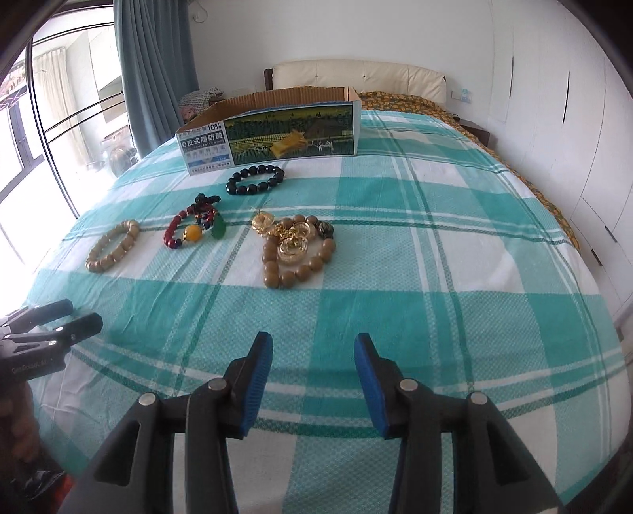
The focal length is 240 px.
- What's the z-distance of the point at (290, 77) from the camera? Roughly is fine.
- 1698 millimeters
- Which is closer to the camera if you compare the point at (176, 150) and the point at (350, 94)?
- the point at (350, 94)
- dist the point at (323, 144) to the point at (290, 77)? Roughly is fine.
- 2139 millimeters
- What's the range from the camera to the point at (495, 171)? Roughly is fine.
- 294 millimeters
